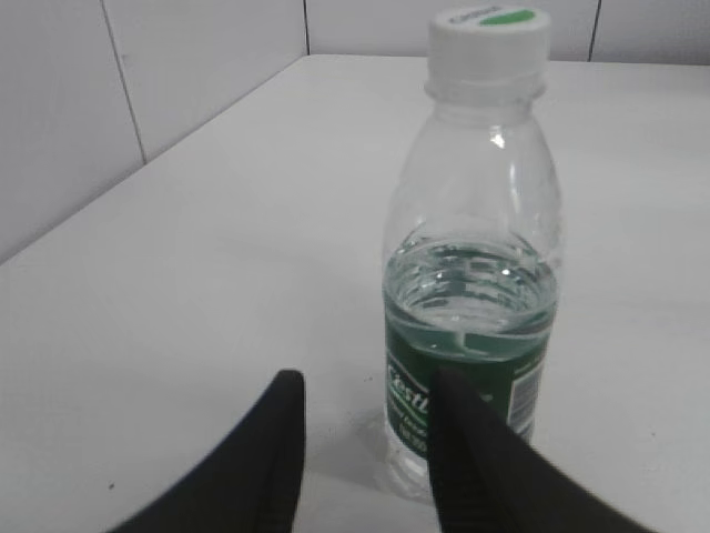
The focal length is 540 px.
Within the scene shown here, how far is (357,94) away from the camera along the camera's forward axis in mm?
636

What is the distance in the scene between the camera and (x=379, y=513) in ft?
0.737

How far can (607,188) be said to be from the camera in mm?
425

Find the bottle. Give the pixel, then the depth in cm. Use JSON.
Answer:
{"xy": [473, 289], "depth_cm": 18.0}

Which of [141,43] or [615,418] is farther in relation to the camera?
[141,43]

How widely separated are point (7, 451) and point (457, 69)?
0.876ft

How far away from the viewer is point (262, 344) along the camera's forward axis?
1.010 ft

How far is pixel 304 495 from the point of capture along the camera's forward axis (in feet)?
0.766

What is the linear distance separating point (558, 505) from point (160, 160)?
505mm

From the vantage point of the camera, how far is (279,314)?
328 mm

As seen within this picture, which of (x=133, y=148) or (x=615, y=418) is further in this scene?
(x=133, y=148)

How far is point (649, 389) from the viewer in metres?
0.266

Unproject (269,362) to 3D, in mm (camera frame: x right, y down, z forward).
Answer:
(-47, 62, 297)

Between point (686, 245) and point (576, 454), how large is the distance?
0.629ft

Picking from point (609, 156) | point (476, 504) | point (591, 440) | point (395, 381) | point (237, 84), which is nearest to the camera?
point (476, 504)

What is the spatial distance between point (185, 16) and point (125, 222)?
23.1 centimetres

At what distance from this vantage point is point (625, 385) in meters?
0.268

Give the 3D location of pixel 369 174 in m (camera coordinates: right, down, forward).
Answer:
(0.013, -0.063, 0.470)
